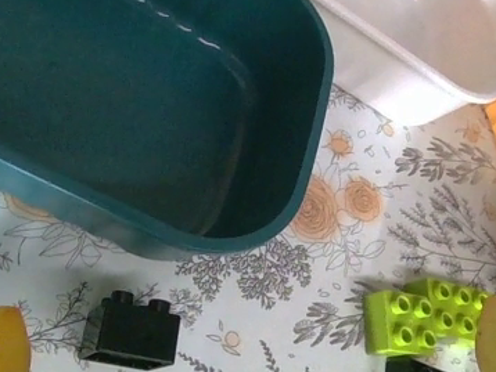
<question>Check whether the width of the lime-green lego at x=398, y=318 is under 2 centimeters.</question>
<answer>no</answer>
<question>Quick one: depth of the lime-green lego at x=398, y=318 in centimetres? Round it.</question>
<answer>29 centimeters from the camera.</answer>
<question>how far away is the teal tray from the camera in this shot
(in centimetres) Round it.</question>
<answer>27 centimeters from the camera.</answer>
